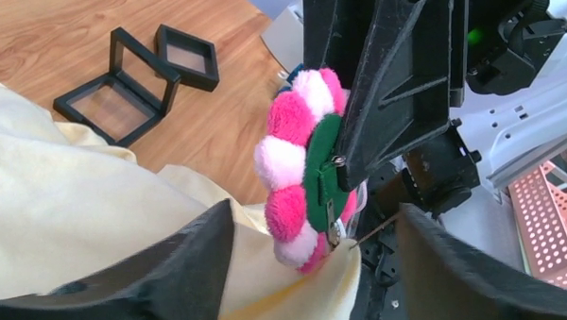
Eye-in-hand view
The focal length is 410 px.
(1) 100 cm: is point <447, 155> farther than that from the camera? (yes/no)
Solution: No.
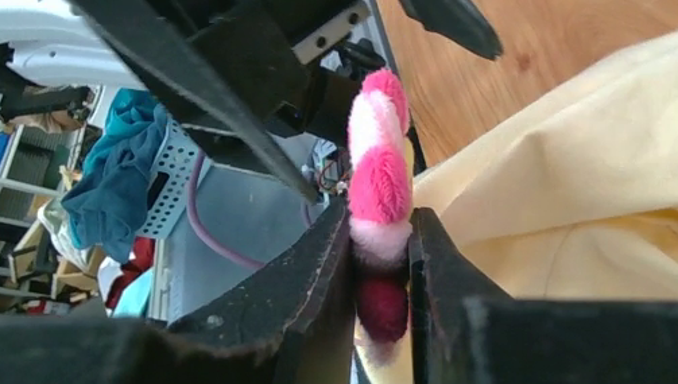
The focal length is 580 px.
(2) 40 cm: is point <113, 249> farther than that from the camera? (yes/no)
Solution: Yes.
